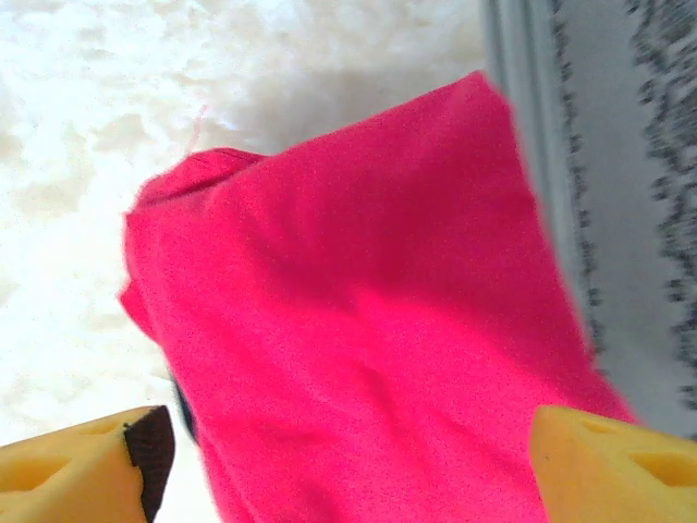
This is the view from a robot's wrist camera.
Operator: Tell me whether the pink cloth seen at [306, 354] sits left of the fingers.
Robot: yes
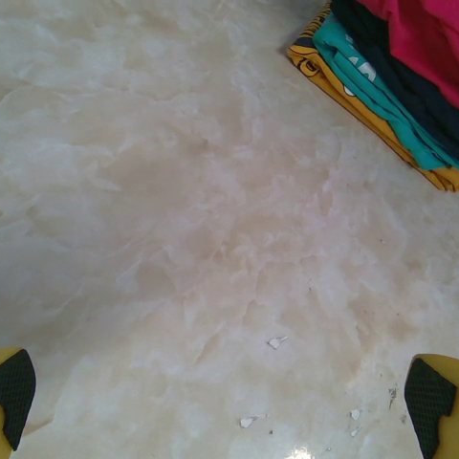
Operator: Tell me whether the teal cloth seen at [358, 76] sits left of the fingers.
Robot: no
